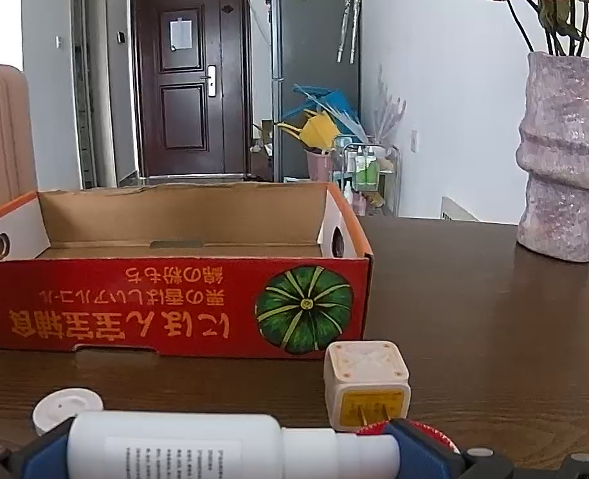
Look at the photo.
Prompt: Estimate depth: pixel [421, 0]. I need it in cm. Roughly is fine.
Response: About 166 cm from the camera.

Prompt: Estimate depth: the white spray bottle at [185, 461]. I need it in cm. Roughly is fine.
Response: About 10 cm from the camera.

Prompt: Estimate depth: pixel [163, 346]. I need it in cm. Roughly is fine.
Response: About 30 cm from the camera.

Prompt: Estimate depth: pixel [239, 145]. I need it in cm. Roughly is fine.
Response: About 479 cm from the camera.

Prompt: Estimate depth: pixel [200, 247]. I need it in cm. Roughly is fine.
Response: About 50 cm from the camera.

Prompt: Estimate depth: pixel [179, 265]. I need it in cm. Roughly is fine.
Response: About 28 cm from the camera.

